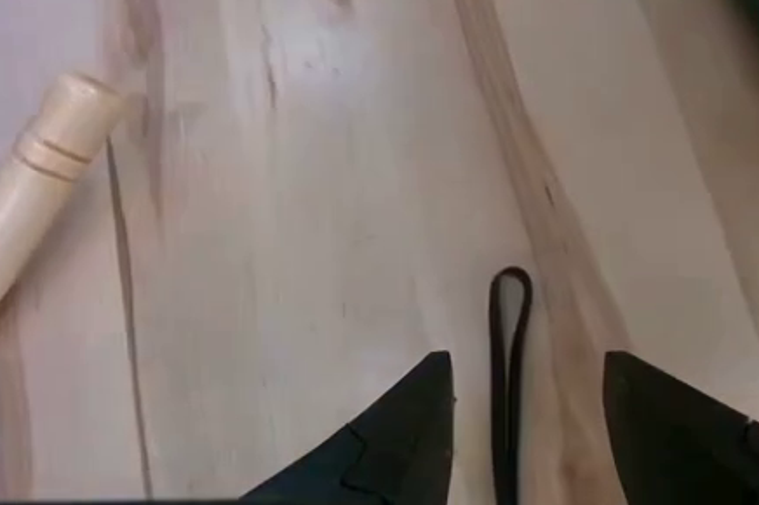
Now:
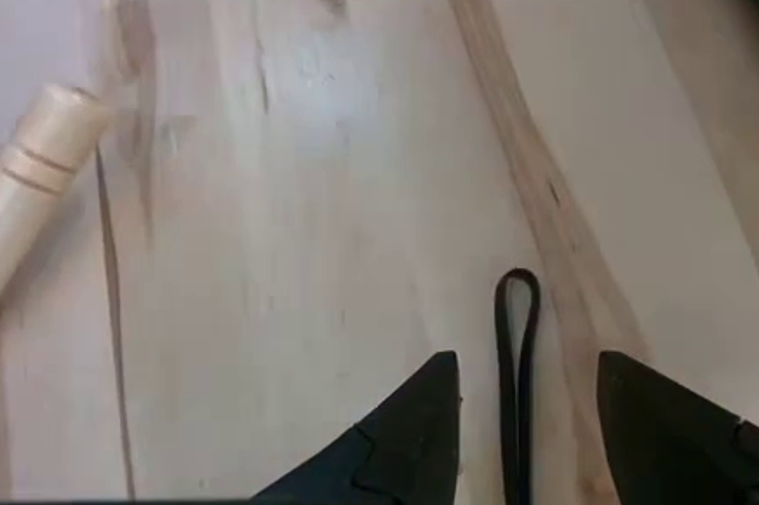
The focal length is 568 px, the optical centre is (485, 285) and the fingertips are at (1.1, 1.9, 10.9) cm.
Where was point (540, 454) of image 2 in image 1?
[527, 443]
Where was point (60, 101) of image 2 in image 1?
[74, 92]
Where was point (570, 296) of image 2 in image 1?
[560, 295]
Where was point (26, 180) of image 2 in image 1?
[43, 168]
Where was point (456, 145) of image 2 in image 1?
[456, 143]
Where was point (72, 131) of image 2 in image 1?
[87, 122]
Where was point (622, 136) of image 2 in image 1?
[615, 141]
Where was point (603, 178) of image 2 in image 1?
[596, 181]
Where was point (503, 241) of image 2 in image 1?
[497, 239]
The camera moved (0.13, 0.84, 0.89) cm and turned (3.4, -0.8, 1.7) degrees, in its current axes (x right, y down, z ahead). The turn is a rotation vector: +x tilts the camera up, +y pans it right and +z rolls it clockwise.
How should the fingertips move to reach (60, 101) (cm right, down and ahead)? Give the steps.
Same point in image 1: (74, 92)
Lens distortion: small
With the camera's turn undone = (74, 92) rotated by (-3.4, 0.8, -1.7) degrees = (88, 142)
Disparity in y = 142 - 101 = 41 px
Pixels from centre = 142 - 285 = -143 px
Depth = (focal length * move down - pixels from centre * move ahead) / disparity = (568 * 0.84 - (-143) * 0.89) / 41 = (477.12 - (-127.27)) / 41 = 604.39 / 41 = 14.7 cm
Right of the camera ≈ -11.2 cm
Down from the camera ≈ -4.8 cm
Offset = (right, down, depth) - fingertips = (-11.2, -4.8, 14.7) - (1.1, 1.9, 10.9) = (-12.3, -6.7, 3.8) cm
Between the fingers? no
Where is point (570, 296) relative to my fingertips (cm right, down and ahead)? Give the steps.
Same point in image 1: (560, 295)
Lens distortion: small
With the camera's turn undone = (560, 295) rotated by (-3.4, 0.8, -1.7) degrees = (569, 326)
Disparity in y = 326 - 296 = 30 px
Pixels from centre = 326 - 285 = 41 px
Depth = (focal length * move down - pixels from centre * move ahead) / disparity = (568 * 0.84 - 41 * 0.89) / 30 = (477.12 - 36.49) / 30 = 440.63 / 30 = 14.7 cm
Right of the camera = (x - centre x) * depth / focal length = (570 - 485) * 14.7 / 568 = 2.2 cm
Down from the camera = (y - centre y) * depth / focal length = (296 - 285) * 14.7 / 568 = 0.3 cm
Offset = (right, down, depth) - fingertips = (2.2, 0.3, 14.7) - (1.1, 1.9, 10.9) = (1.1, -1.6, 3.8) cm
Between the fingers? no
